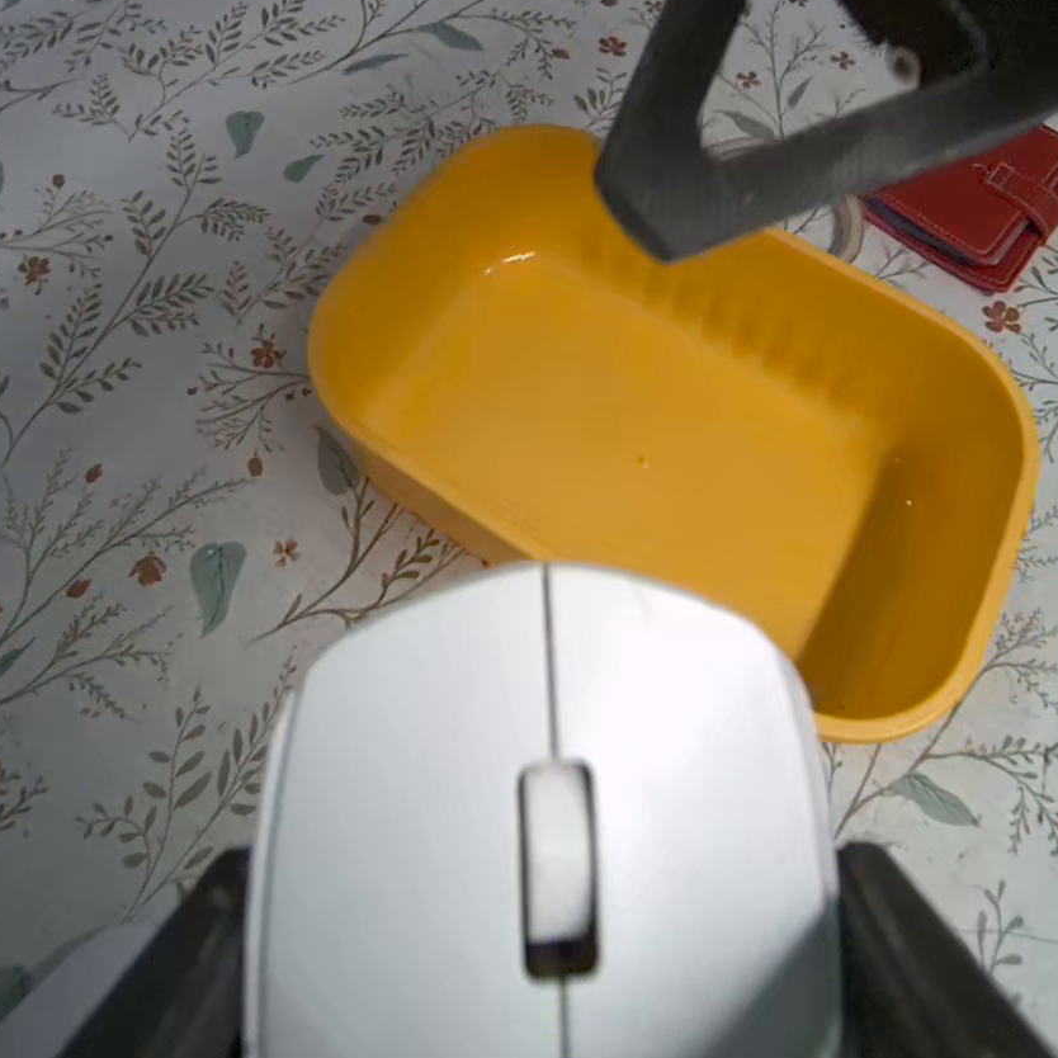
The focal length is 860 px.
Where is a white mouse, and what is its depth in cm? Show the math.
Pixel: (544, 901)
Opposite edges: (254, 867), (835, 867)
Apparent size = 835 - 254 = 581 px
True size ≈ 5.2 cm
Distance from the camera = focal length * true size / apparent size = 860 * 5.2 / 581 = 7.7 cm
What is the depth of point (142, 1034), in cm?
6.7
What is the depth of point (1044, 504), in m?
0.359
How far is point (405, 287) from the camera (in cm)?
34.0
